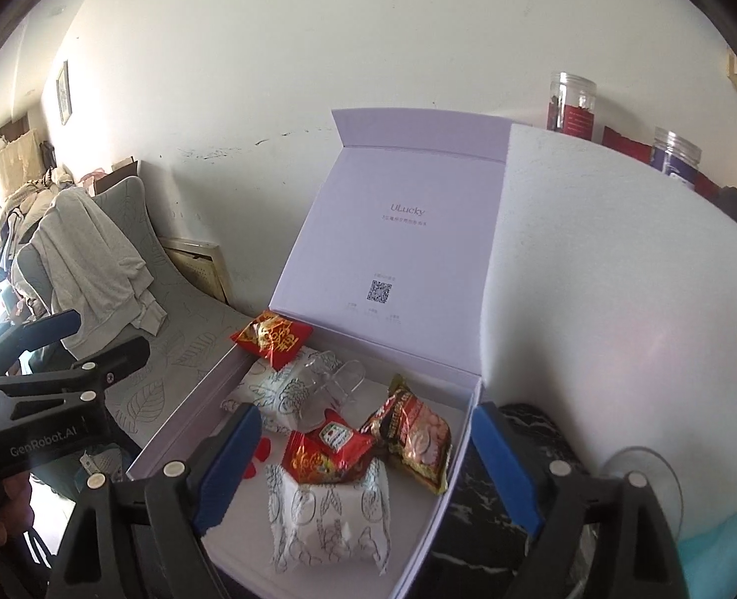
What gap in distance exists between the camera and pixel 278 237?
2.155 feet

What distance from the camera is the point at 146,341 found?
0.447 ft

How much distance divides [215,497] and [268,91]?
0.606 metres

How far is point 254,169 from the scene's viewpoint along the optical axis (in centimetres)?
57.3

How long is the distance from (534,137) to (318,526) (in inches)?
11.28

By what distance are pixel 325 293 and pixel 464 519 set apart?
24.2 centimetres

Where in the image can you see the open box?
[416,560]

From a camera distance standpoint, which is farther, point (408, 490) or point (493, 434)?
point (408, 490)

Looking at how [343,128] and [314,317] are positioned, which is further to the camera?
[343,128]

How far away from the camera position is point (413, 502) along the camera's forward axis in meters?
0.204

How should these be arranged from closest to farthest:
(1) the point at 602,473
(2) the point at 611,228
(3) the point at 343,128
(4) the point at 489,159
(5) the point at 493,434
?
(5) the point at 493,434, (2) the point at 611,228, (1) the point at 602,473, (4) the point at 489,159, (3) the point at 343,128

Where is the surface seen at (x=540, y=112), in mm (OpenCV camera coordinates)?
(226, -252, 302)

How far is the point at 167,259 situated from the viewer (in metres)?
0.766

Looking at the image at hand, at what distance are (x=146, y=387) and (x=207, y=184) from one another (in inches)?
21.09

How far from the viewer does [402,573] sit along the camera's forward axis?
0.157 m

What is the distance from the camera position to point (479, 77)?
12.30 inches

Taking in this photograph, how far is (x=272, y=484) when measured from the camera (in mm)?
194

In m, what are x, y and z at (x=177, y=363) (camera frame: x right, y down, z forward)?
(-0.501, 0.159, 0.674)

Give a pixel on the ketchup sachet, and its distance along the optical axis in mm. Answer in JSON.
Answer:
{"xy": [335, 436], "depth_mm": 227}
